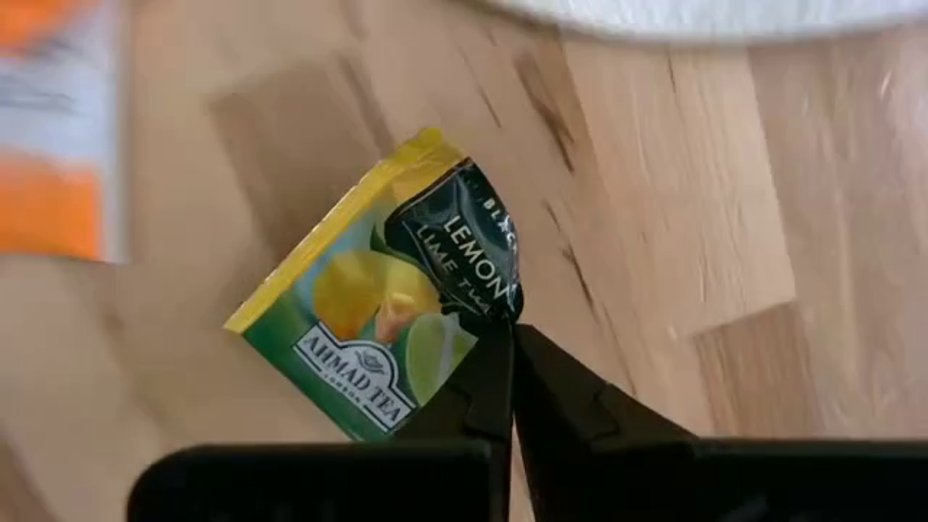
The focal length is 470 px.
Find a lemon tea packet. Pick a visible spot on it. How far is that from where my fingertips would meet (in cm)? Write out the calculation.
Where the fingertips would meet: pixel (518, 342), depth ≈ 10.9 cm
Lemon tea packet: pixel (369, 313), depth ≈ 10.7 cm
Ahead = object depth − fingertip depth = 10.7 − 10.9 = -0.2 cm
Right of the fingertips ≈ -3.4 cm
Down from the fingertips ≈ -0.7 cm
Total distance = √(ahead² + right² + down²) = √((-0.2)² + (-3.4)² + (-0.7)²) = 3.5 cm
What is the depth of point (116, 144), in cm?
11.0
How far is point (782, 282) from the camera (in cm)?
12.7
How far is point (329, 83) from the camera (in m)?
0.111
